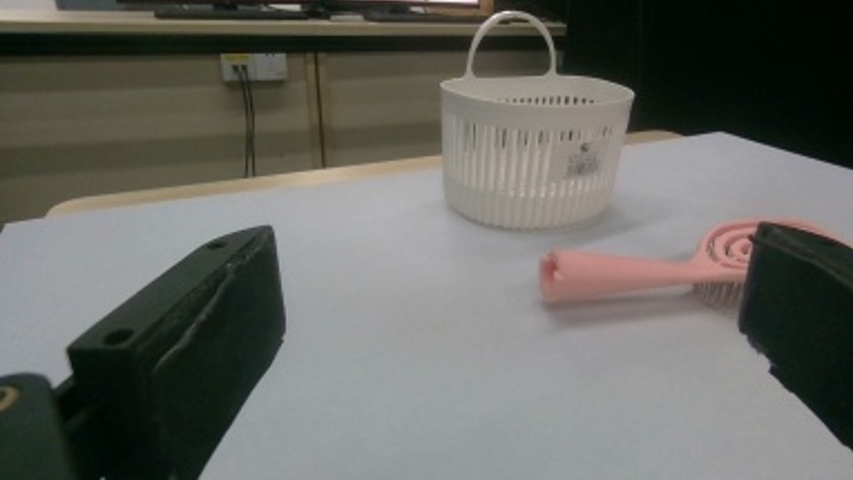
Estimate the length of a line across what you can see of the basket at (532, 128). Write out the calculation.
Actual size ~ 14.2 cm
Opposite edges: (444, 105), (622, 144)
Size in pixels = sqrt((622 - 444)**2 + (144 - 105)**2) = 182 px
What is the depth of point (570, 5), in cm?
137.0
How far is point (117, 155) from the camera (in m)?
1.281
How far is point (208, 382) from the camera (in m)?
0.067
